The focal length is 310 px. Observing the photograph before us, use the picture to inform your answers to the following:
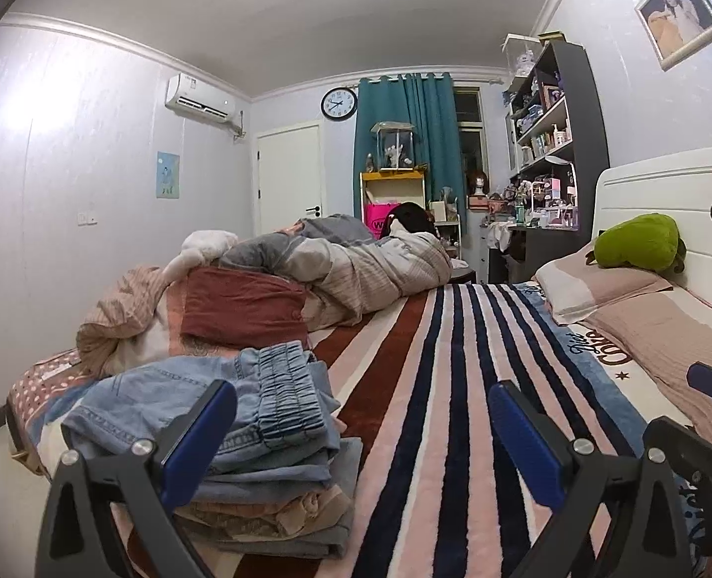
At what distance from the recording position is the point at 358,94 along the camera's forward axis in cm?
289.0

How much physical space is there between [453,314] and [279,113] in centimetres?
341.4

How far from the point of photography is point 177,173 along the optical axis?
232.2 centimetres

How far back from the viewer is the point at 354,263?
0.91 meters

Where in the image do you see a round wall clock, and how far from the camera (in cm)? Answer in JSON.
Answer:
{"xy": [338, 104], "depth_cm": 303.1}

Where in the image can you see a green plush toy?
[636,243]

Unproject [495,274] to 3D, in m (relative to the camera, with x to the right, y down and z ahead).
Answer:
(1.244, -0.137, 2.526)

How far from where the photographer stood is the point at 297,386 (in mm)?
264

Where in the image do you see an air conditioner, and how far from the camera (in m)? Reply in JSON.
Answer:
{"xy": [199, 99], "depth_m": 2.223}

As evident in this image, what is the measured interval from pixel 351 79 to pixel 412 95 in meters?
0.76

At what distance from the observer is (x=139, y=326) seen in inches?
20.57

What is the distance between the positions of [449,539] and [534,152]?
2.66 metres

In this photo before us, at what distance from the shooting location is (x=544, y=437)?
0.07 m

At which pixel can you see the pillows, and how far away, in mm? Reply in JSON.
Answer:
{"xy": [609, 288], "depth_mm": 716}

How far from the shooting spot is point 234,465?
7.70 inches

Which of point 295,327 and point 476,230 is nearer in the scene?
point 295,327

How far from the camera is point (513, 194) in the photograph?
2.60 m

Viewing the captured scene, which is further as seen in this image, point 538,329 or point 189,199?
point 189,199

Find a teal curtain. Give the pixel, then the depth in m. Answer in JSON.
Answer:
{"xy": [433, 133], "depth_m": 2.766}

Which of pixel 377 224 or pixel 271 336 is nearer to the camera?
pixel 271 336

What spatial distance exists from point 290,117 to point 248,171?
0.85 metres

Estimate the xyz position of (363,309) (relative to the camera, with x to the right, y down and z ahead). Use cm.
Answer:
(2.4, 6.3, 93.8)
